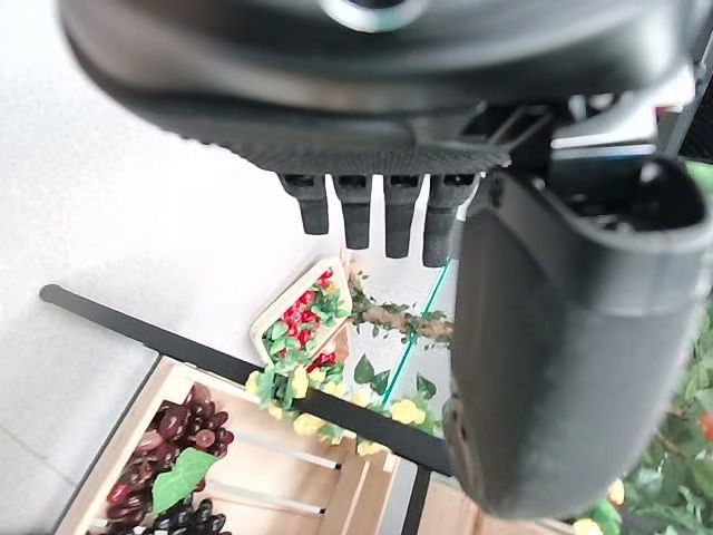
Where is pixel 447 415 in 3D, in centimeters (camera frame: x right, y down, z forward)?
(2.0, 3.7, 9.2)

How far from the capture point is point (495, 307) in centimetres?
6.6

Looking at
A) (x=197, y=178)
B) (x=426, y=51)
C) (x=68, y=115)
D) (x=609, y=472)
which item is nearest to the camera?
(x=426, y=51)

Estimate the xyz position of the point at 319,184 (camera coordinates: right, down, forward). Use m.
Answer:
(-0.019, -0.033, 0.117)

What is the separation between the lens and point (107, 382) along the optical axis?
26.86 inches

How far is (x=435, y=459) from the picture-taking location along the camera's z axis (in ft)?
1.091

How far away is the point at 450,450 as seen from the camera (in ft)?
0.304

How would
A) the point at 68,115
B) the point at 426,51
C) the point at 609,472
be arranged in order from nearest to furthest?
the point at 426,51, the point at 609,472, the point at 68,115

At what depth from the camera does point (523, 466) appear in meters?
0.070

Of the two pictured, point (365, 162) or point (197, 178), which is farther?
point (197, 178)

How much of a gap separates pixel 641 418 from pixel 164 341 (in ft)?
1.722

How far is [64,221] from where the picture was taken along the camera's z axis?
1.835 feet

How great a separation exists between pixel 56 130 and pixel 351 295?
35.77 inches

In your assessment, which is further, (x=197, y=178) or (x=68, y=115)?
(x=197, y=178)

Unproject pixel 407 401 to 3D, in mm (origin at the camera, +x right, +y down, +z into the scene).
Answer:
(36, 135, 374)

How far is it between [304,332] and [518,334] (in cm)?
103.0

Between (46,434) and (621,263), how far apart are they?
88.3 cm

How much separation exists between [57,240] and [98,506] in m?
0.444

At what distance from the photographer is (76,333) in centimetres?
61.3

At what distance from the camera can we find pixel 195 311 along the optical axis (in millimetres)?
835

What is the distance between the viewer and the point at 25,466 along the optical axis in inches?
22.87

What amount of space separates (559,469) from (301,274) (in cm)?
115.2

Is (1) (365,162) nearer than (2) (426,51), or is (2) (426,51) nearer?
(2) (426,51)
